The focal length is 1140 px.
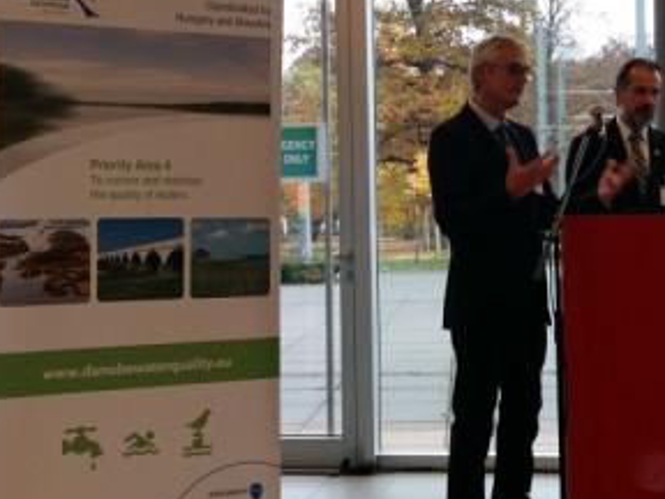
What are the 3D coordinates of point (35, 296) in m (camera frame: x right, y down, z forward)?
(-0.87, 0.14, 3.46)

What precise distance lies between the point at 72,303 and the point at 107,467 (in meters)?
0.51

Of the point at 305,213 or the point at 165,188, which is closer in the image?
the point at 165,188

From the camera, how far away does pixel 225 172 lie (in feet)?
12.1

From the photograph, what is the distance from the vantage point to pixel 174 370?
3.62 m

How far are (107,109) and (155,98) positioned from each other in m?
0.15

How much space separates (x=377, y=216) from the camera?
207 inches

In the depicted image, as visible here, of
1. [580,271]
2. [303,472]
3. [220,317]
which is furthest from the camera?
[303,472]

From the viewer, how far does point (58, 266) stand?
3.48 m

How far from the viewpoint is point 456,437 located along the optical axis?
378 cm

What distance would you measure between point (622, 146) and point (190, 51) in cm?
141

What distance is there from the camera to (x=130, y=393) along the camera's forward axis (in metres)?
3.56

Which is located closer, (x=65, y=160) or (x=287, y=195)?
(x=65, y=160)

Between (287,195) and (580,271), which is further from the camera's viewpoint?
(287,195)

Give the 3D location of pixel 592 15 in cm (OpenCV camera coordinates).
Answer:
(117, -105, 502)

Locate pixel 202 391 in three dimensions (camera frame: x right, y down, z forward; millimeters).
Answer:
(-406, 444, 3653)

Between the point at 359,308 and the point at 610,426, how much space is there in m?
2.24

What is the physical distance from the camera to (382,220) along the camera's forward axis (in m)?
5.26

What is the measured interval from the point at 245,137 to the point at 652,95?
1.31 meters

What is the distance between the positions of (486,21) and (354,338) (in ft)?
5.13

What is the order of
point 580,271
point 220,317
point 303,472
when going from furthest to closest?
point 303,472
point 220,317
point 580,271

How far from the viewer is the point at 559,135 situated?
5.10 meters

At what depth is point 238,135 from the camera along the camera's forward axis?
12.1ft
